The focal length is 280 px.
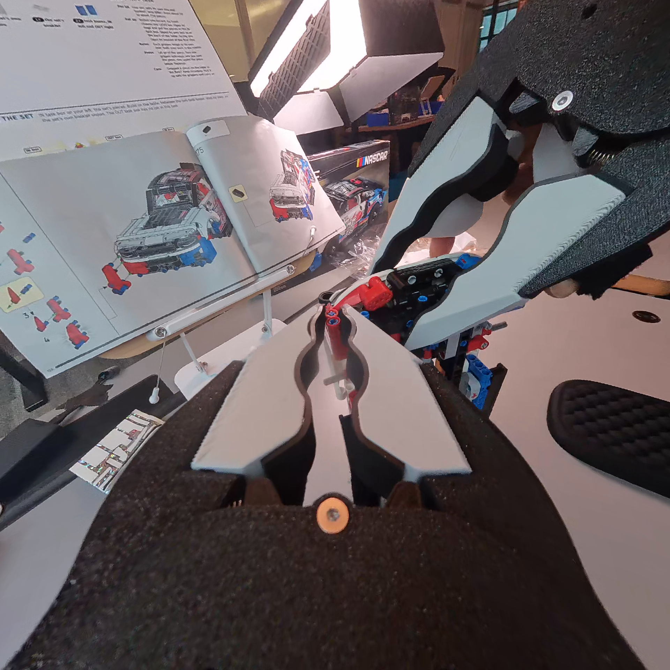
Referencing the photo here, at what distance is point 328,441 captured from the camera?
1.239 feet

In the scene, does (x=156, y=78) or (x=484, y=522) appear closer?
(x=484, y=522)

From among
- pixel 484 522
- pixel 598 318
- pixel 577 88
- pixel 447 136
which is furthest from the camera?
pixel 598 318

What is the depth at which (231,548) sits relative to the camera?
0.047 metres

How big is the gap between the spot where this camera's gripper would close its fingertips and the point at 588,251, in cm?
10.4

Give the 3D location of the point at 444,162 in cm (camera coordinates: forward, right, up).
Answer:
(13.1, 5.1, 8.1)

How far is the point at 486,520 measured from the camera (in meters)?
0.055

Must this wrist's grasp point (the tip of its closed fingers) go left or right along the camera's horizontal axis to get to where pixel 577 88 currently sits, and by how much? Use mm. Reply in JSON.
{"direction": "right", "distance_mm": 79}

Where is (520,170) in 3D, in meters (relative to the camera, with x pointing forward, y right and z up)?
(0.150, 0.099, 0.088)

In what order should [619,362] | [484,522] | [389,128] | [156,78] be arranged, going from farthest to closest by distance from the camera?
[389,128]
[619,362]
[156,78]
[484,522]

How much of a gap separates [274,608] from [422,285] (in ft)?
0.464

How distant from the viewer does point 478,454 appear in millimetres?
67

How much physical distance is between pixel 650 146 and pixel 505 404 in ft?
1.217

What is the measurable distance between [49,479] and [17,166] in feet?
1.256

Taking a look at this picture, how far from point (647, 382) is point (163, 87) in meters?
0.736

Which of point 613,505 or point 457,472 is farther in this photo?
point 613,505

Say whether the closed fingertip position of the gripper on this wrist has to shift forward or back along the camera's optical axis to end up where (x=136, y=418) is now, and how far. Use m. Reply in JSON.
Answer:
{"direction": "forward", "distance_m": 0.280}

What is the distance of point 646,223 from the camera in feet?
0.274

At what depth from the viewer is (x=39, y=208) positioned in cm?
27.4

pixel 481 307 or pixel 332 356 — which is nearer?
pixel 481 307

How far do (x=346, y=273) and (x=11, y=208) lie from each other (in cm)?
57.9

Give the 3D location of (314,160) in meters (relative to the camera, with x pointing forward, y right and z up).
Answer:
(0.580, -0.042, 0.360)

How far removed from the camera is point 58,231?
282 mm

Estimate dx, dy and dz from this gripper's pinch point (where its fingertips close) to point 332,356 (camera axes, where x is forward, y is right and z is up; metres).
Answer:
(0.001, -0.002, -0.026)

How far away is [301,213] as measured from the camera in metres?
0.440

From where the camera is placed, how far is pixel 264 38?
3500 mm

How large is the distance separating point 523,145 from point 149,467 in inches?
7.37
